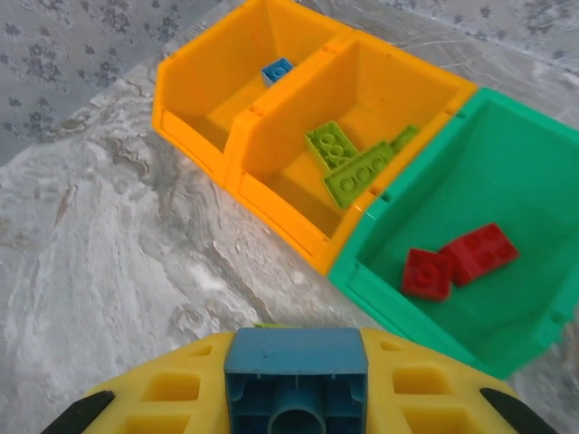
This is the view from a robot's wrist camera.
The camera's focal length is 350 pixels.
lens-to-point at column 370, row 335 distance: 85 millimeters
camera range to the point at column 295, row 278: 298 millimeters
the point at column 147, row 122 camera distance: 409 millimeters
